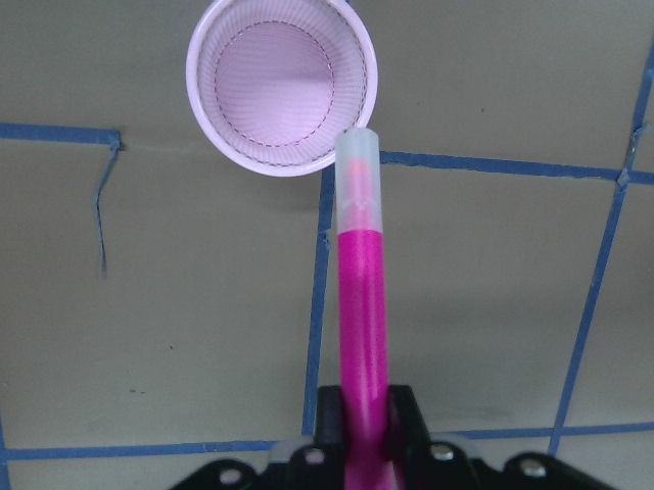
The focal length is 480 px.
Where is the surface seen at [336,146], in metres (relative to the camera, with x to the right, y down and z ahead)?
(0.003, -0.037, 0.177)

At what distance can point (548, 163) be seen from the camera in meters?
0.366

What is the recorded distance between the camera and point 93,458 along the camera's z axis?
379 millimetres

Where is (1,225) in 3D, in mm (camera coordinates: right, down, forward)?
(-218, -13, 315)

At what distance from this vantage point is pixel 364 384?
5.82 inches

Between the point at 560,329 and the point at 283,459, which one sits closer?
the point at 283,459

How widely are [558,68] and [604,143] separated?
7.2 cm

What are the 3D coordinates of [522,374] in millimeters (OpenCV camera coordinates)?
(172, 115, 422)

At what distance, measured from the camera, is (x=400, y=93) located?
332 millimetres

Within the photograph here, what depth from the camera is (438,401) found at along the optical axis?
41.6 centimetres

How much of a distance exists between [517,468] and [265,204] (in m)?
0.262

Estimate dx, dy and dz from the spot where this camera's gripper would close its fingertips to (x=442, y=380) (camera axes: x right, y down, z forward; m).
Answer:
(0.086, 0.059, 0.250)

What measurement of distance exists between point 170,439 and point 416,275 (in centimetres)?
23.9

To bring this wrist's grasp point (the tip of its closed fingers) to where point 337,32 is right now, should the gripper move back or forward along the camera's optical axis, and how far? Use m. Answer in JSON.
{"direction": "forward", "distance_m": 0.091}

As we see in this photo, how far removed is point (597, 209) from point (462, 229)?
116 millimetres

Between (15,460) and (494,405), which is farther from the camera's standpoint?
(494,405)

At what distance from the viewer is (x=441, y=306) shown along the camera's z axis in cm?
38.8

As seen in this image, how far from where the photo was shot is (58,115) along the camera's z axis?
30.2cm

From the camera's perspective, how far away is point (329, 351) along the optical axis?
1.260 feet

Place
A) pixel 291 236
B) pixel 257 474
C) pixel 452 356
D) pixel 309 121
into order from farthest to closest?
pixel 452 356, pixel 291 236, pixel 309 121, pixel 257 474

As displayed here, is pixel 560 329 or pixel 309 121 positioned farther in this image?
pixel 560 329

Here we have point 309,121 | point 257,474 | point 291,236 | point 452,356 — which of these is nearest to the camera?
point 257,474

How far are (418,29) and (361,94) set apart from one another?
0.378 ft

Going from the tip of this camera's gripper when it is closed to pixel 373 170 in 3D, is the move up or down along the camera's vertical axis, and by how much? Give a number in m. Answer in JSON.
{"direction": "up", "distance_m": 0.084}

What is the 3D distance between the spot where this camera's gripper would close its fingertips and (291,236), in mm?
204

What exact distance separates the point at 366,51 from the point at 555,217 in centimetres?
23.5

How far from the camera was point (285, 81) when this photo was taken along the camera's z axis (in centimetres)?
31.2
